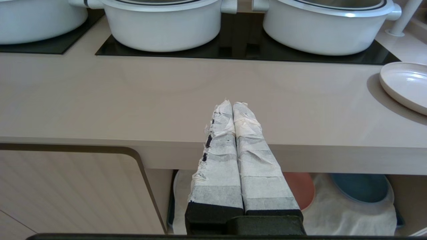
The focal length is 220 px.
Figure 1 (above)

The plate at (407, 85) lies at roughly 0.505 m from the camera.
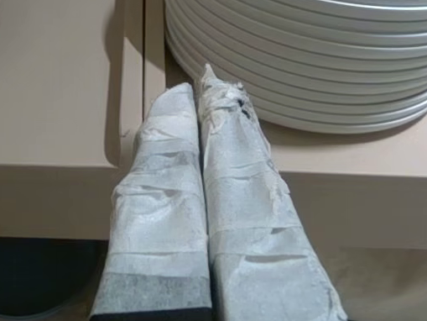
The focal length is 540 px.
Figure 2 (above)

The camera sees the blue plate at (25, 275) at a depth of 0.735 m.
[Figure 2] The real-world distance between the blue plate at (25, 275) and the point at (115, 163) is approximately 0.456 m.
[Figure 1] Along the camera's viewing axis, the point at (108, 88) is 0.462 m out.
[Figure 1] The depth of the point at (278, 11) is 0.582 m.
